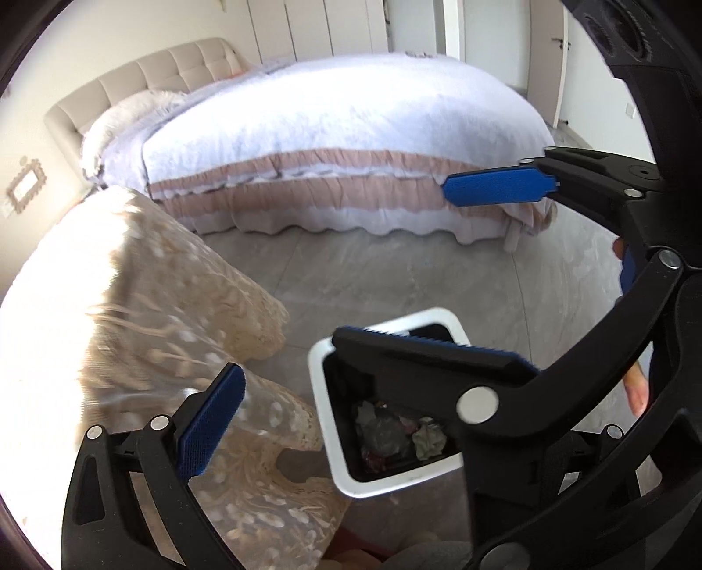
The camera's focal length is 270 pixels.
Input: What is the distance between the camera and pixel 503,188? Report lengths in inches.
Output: Close to 4.3 inches.
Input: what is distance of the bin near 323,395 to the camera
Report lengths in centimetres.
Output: That's 30.4 centimetres.
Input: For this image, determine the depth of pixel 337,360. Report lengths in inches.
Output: The depth is 14.4 inches.
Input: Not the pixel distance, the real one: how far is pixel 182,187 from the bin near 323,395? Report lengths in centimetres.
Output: About 93.6 centimetres, straight-line.
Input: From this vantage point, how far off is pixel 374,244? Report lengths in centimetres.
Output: 84.6 centimetres.
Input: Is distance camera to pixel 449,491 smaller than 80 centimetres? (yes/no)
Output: Yes.
